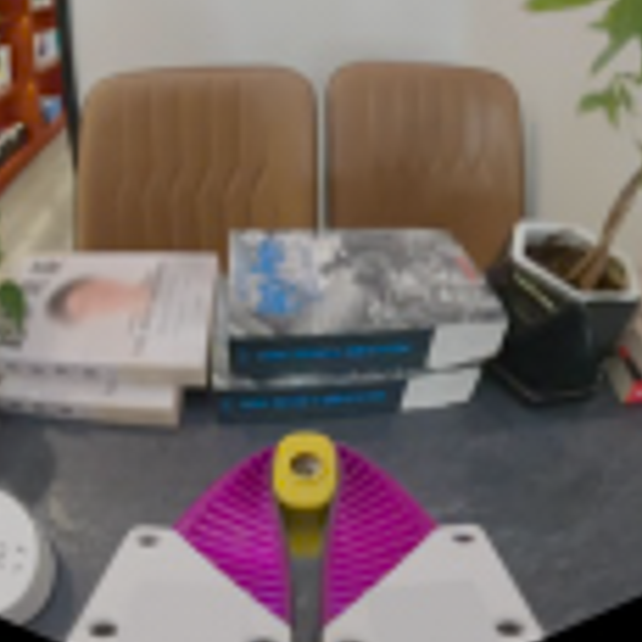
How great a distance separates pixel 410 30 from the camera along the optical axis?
1150mm

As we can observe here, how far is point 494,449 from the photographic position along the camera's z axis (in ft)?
1.17

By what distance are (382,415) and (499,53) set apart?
41.40 inches

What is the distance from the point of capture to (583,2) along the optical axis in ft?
1.02

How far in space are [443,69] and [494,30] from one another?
14.45 inches

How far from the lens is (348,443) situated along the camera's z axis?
0.36 m

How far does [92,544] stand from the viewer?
0.28 meters

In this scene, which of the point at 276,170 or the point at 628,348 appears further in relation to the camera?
the point at 276,170

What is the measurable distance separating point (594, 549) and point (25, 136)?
3.39m

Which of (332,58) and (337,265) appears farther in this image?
(332,58)

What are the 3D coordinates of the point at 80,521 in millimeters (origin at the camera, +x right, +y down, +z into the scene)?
(-161, 144, 287)

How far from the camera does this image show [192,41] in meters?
1.11

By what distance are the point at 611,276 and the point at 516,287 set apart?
0.11 meters

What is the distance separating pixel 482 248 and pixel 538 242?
0.60 m

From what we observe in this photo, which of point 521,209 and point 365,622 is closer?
point 365,622

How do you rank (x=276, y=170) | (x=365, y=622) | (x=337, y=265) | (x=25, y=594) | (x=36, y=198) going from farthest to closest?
(x=36, y=198), (x=276, y=170), (x=337, y=265), (x=25, y=594), (x=365, y=622)

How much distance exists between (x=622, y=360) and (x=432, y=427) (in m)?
0.20

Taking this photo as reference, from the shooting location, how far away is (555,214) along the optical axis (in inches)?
37.16

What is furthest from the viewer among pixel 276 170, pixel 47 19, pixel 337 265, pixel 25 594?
pixel 47 19

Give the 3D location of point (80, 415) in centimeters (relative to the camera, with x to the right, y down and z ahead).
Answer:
(-18.7, 8.0, 34.9)

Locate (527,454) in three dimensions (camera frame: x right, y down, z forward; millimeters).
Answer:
(162, 110, 352)

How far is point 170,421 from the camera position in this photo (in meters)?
0.36

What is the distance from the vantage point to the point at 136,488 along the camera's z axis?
31.5 centimetres
